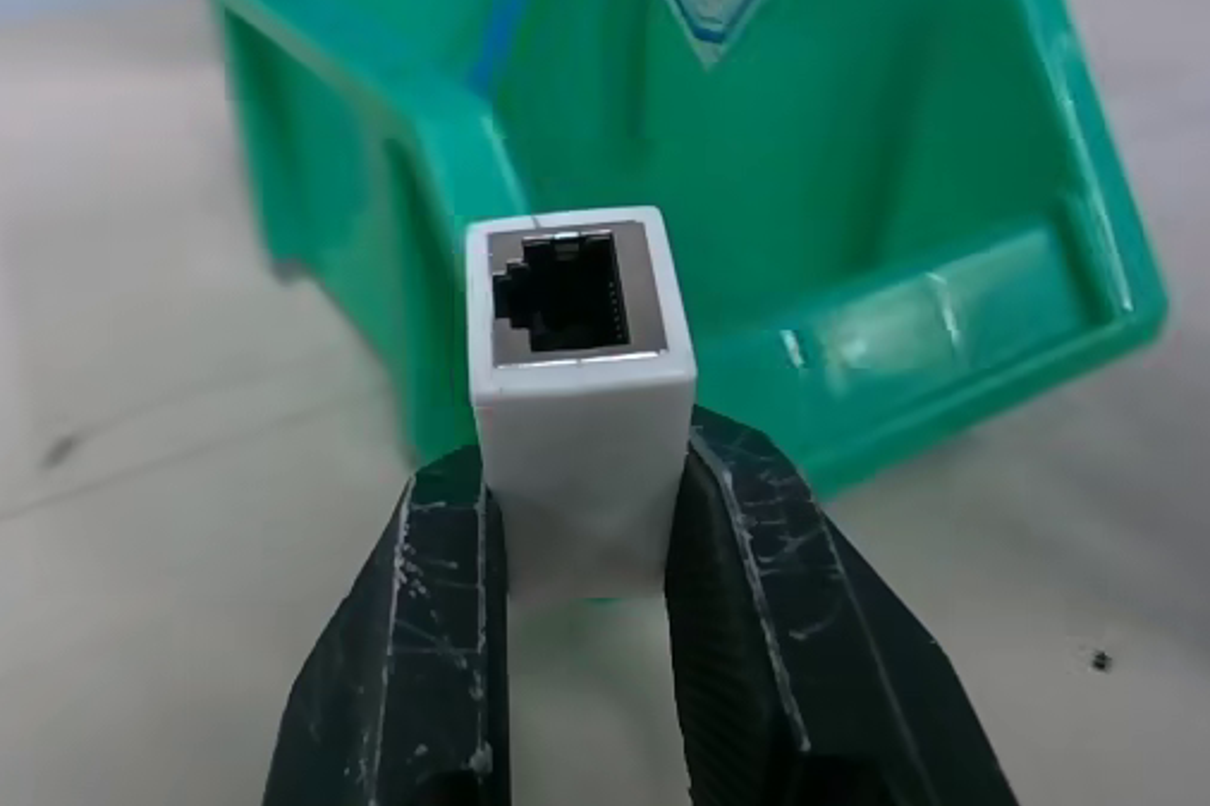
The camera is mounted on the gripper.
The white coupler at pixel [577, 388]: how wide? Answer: The physical width of the white coupler at pixel [577, 388] comes out to 0.018 m.
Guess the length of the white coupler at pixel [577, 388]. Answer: In the real world, the longest dimension of the white coupler at pixel [577, 388] is about 0.036 m.
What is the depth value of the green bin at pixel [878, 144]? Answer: The photo places the green bin at pixel [878, 144] at a depth of 0.185 m.
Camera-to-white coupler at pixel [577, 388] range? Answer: The white coupler at pixel [577, 388] sits 0.076 m from the camera.
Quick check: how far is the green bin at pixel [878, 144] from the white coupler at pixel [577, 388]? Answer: The Euclidean distance from the green bin at pixel [878, 144] to the white coupler at pixel [577, 388] measures 0.139 m.
